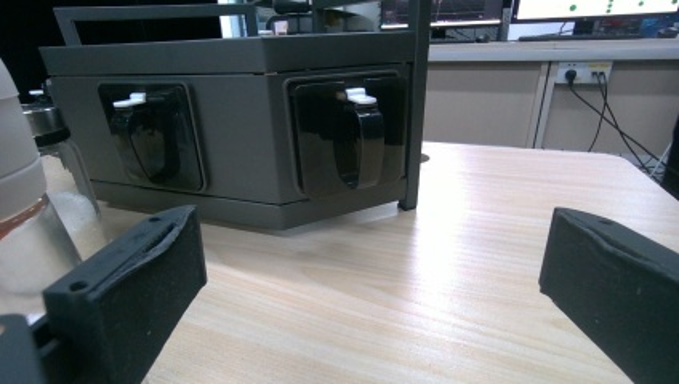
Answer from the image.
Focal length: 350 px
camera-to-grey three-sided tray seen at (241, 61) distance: 16.0cm
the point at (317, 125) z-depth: 16.8cm
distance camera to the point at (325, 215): 20.1cm
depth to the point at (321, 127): 16.8cm
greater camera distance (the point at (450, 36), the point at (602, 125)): the point at (450, 36)
